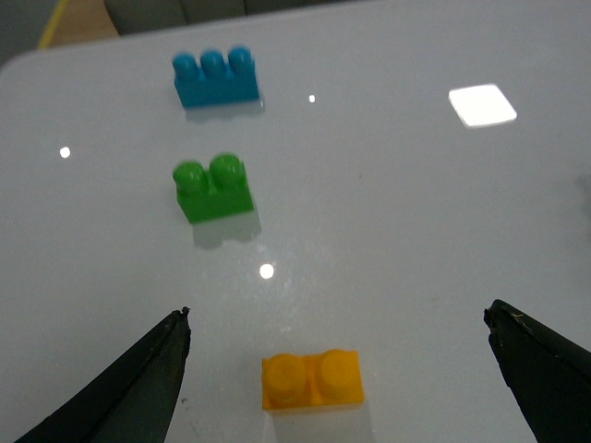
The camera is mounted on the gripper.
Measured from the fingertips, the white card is four hundred fifteen millimetres away.
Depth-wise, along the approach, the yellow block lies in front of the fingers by sixty-eight millimetres.
